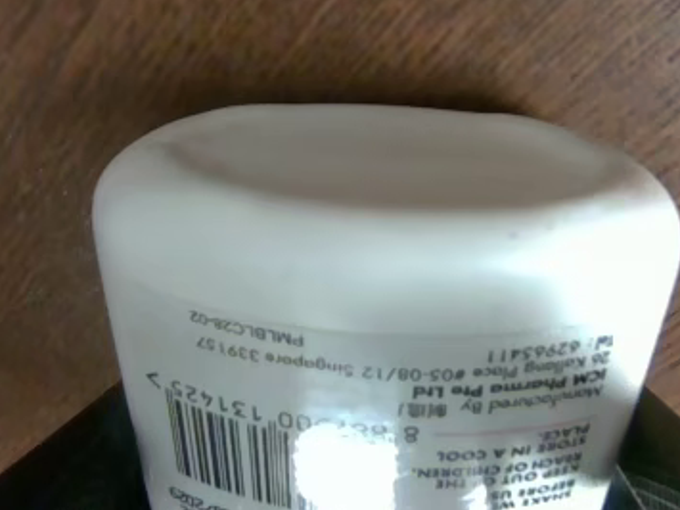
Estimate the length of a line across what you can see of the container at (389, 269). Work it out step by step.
Physical size ~ 5.8 cm
Edge pixels: (110, 313), (663, 313)
Apparent size = 663 - 110 = 553 px
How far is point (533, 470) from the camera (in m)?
0.064
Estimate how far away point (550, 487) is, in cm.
6.6
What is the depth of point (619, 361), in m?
0.063
